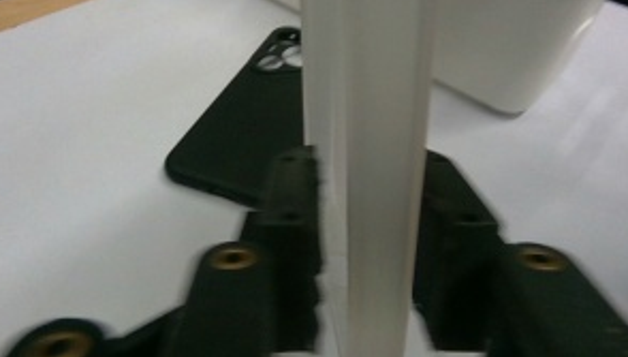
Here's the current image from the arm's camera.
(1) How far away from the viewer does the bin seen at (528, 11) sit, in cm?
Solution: ~25.5cm
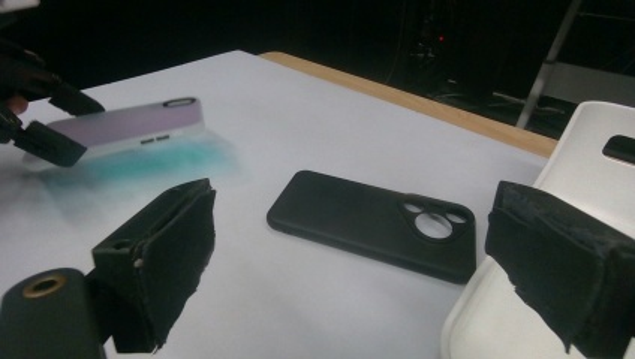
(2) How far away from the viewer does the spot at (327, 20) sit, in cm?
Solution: ~149.2cm
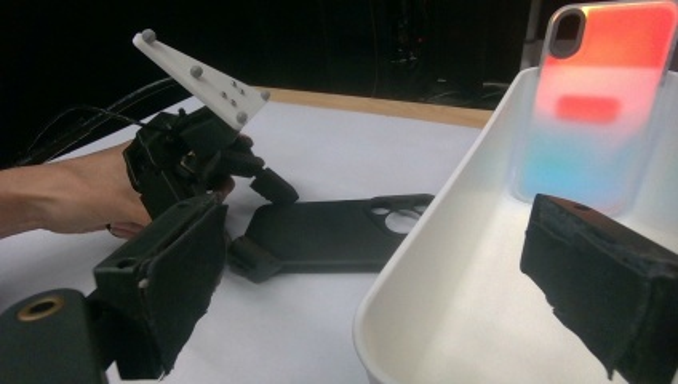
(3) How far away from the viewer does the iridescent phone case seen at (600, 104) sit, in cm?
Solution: ~25.0cm
